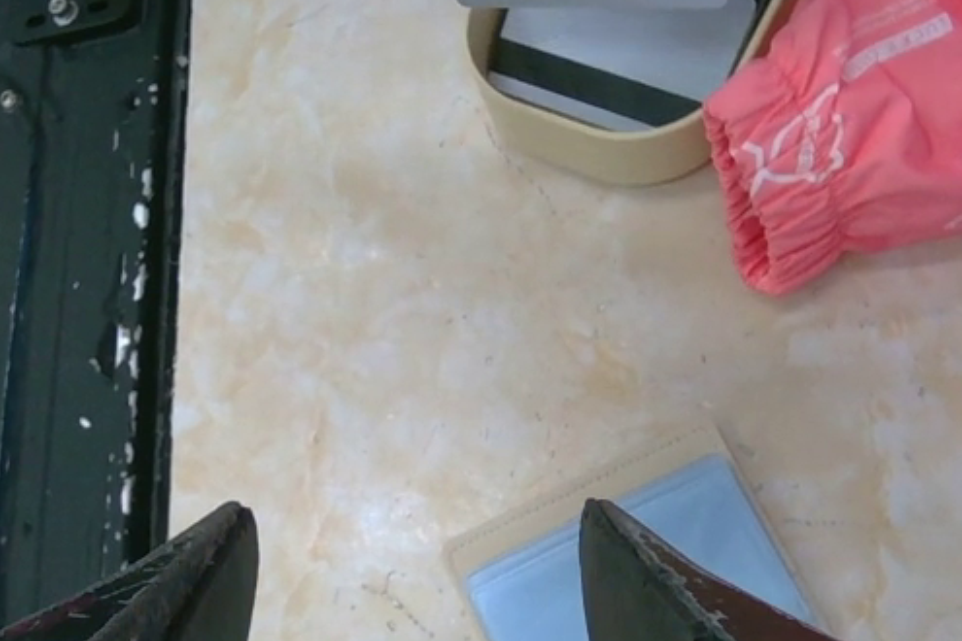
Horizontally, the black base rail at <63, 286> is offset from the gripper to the left.
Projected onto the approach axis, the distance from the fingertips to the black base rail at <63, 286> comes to 20cm.
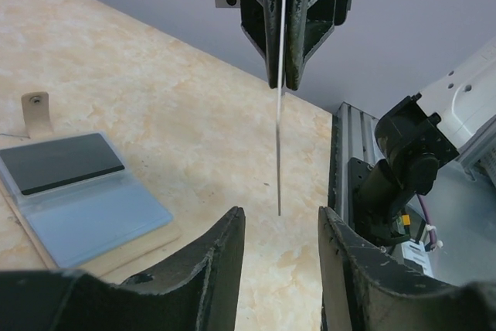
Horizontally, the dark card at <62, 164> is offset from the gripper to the left.
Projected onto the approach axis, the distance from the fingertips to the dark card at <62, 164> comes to 11cm.
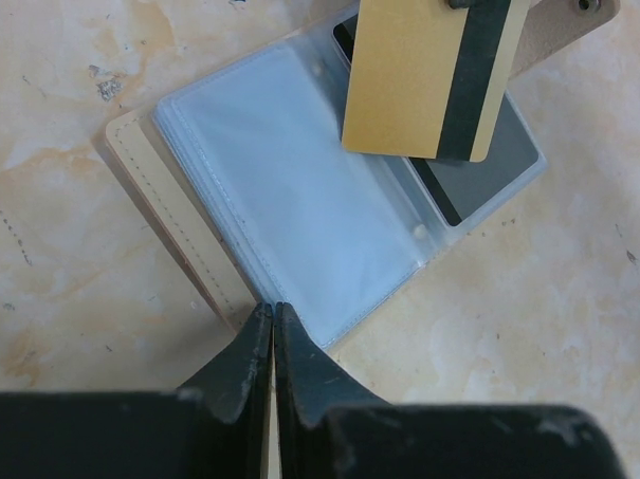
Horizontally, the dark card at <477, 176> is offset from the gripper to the right.
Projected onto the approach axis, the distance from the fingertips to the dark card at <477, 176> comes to 5cm.
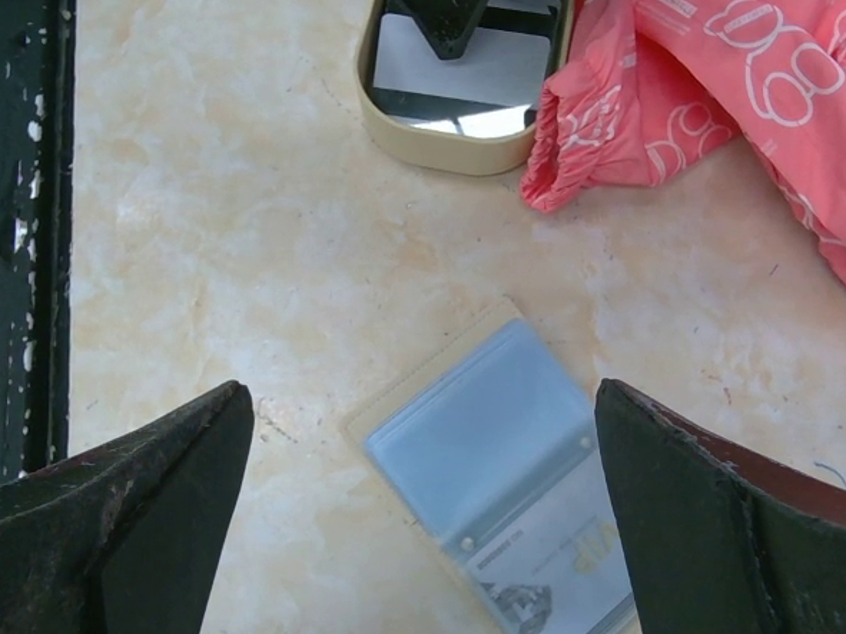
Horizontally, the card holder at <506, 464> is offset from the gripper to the right.
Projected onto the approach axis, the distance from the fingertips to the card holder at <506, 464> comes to 5cm.
